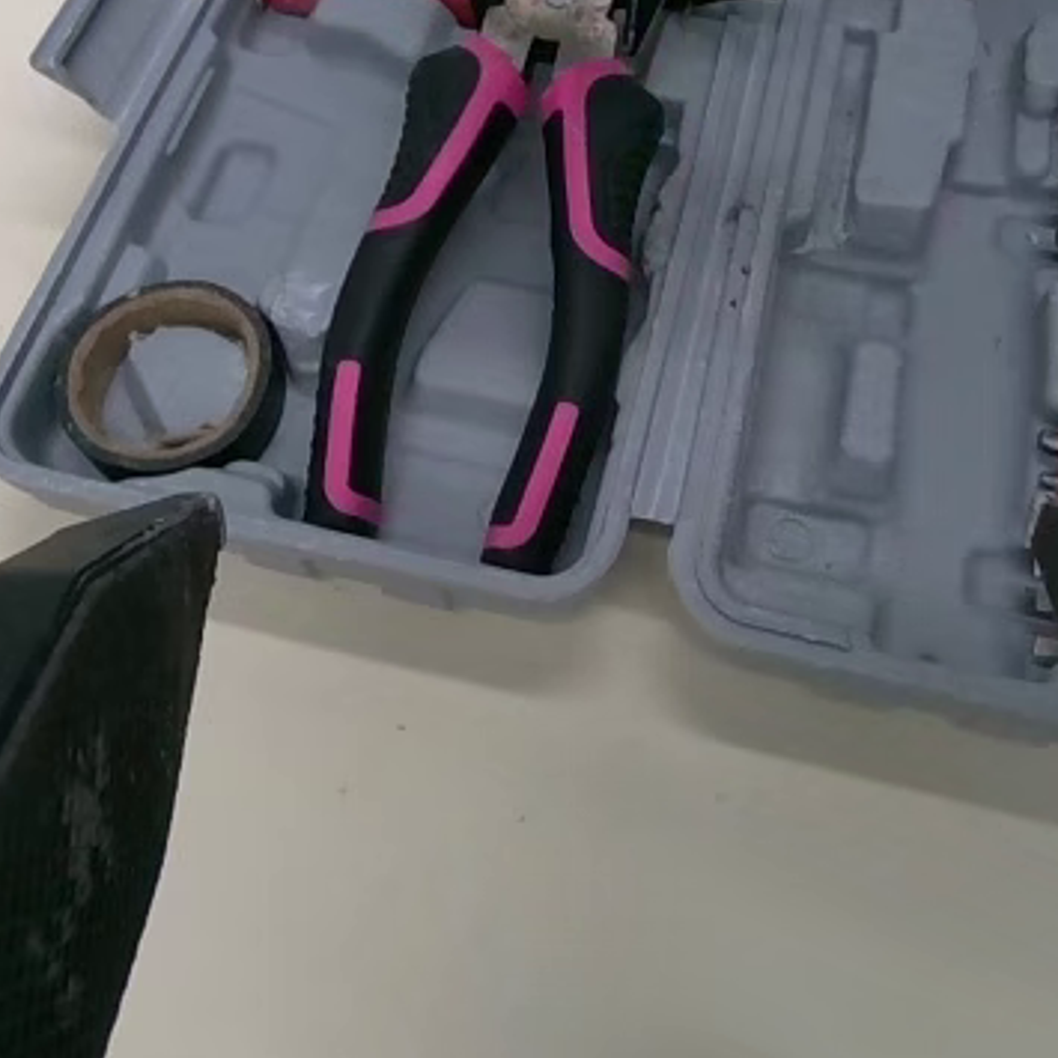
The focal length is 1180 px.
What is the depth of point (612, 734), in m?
0.20
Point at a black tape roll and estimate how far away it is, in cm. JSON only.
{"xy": [183, 302], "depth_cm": 22.8}
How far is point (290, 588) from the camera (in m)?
0.21
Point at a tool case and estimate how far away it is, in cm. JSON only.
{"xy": [859, 338], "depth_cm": 22.5}
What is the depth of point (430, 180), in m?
0.21
